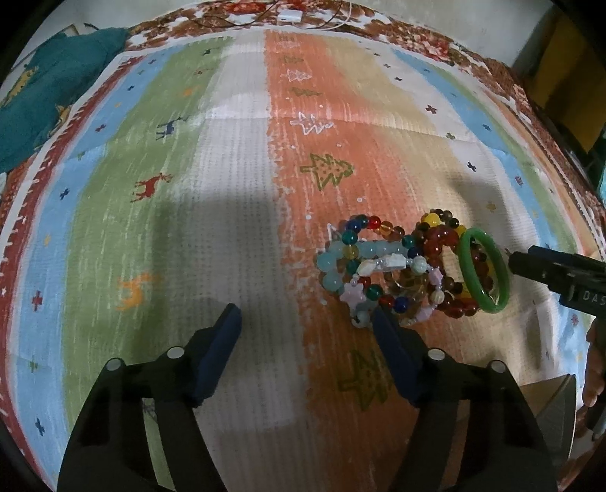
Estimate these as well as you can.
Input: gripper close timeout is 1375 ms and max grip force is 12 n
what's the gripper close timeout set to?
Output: the gripper close timeout is 1375 ms.
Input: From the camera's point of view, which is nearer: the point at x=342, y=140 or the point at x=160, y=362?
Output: The point at x=160, y=362
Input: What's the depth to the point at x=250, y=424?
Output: 9.5 cm
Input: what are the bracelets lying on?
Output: a colorful striped cloth
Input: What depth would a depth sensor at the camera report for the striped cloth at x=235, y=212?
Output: 14.8 cm
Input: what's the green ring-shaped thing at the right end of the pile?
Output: it looks like a smooth green bangle.
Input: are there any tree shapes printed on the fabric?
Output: yes, there are little tree shapes printed on it.
